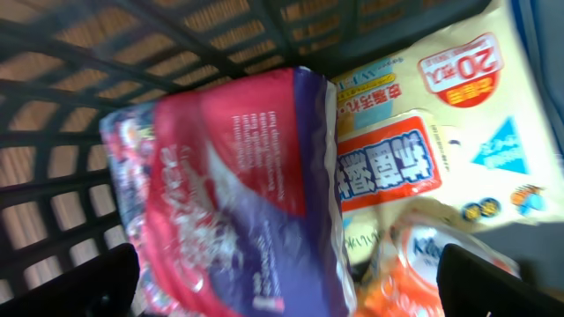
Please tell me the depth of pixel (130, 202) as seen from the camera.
roughly 16.0 cm

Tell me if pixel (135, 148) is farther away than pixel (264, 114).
yes

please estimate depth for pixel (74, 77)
roughly 12.4 cm

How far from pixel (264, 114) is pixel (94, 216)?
roughly 13.8 cm

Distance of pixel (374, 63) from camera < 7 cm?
no

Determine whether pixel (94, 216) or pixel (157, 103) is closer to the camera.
pixel (157, 103)

